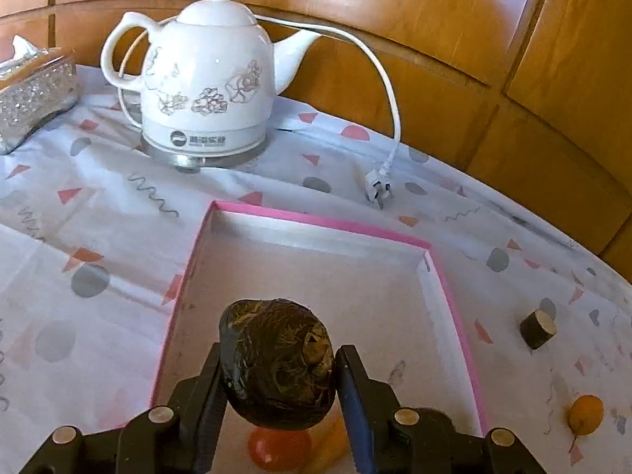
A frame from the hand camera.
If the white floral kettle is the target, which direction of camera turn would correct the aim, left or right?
left
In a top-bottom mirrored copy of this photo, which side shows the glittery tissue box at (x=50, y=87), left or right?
left
